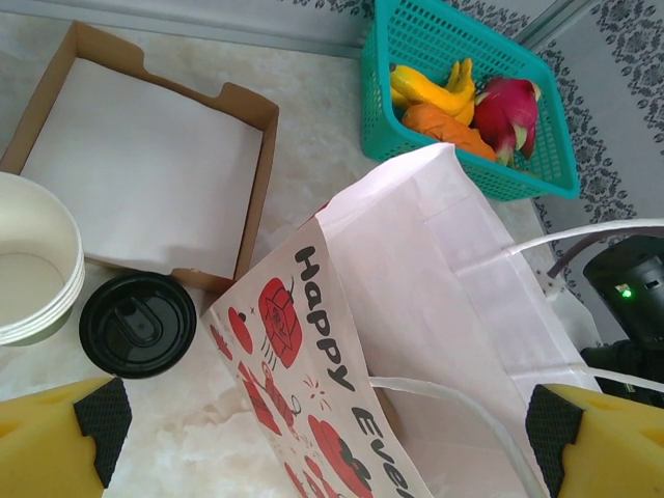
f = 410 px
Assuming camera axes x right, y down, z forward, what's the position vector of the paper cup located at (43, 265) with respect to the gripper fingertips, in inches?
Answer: (-8.4, -1.0, 8.3)
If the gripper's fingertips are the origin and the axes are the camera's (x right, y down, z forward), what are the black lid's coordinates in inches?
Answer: (-6.4, 1.2, 10.1)
